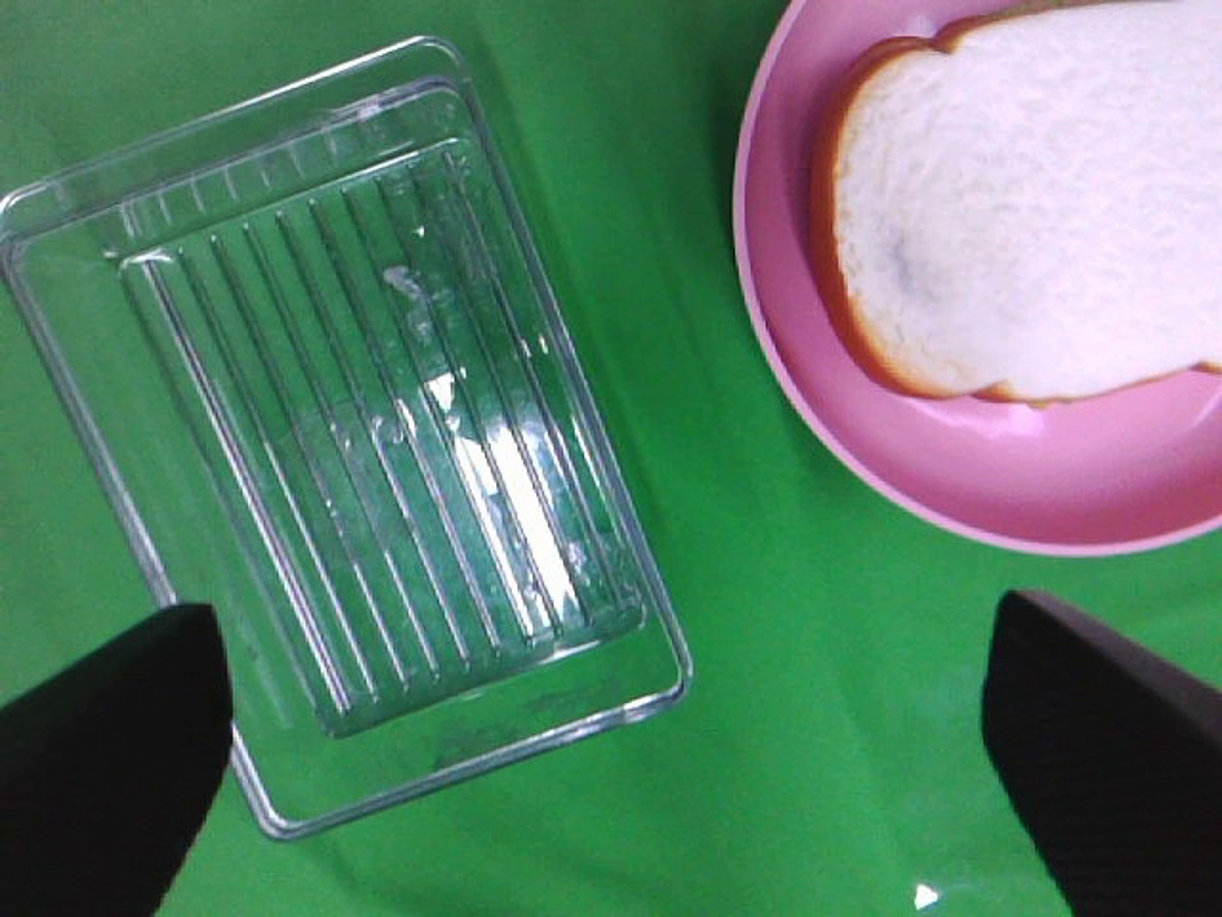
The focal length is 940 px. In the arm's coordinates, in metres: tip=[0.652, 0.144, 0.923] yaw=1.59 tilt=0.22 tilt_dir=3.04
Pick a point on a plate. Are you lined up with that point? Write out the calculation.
Plate: at (1114, 472)
Going straight down, the gripper lands at: (581, 428)
Gap right in the picture ~ 0.170 m
Gap up in the picture ~ -0.010 m
Picture right, in the arm's axes = (cos(yaw), sin(yaw)) = (cos(1.59), sin(1.59)) = (-0.019, 1.000)
Picture up, in the arm's axes = (-sin(yaw), cos(yaw)) = (-1.000, -0.019)
Move = gap right * picture right + gap up * picture up = 0.170 * (-0.019, 1.000) + (-0.010) * (-1.000, -0.019) = (0.007, 0.170) m
New position = tip + move = (0.652, 0.144) + (0.007, 0.170) = (0.659, 0.314) m
Length of the move = sqrt(0.007**2 + 0.170**2) = 0.170 m
Lined up (within 0.02 m)? 0.170 >= 0.02, so no
